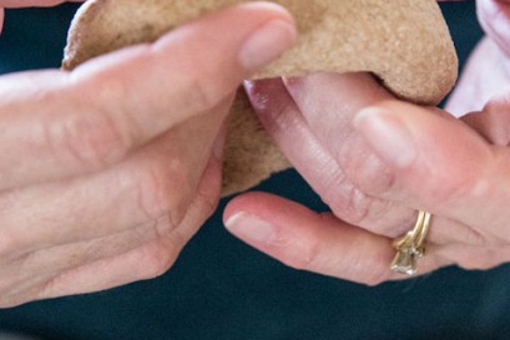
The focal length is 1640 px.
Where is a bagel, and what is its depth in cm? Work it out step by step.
Pixel: (319, 13)
Edge pixels: (75, 16), (450, 39)
Span in pixels = sqrt((450 - 75)**2 + (39 - 16)**2) = 376 px
True span ~ 9.5 cm
Distance from the camera = focal length * true span / span in pixels = 1640 * 9.5 / 376 = 41.4 cm
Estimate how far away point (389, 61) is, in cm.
42.0
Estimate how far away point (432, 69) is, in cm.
43.0
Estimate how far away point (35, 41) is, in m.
0.469
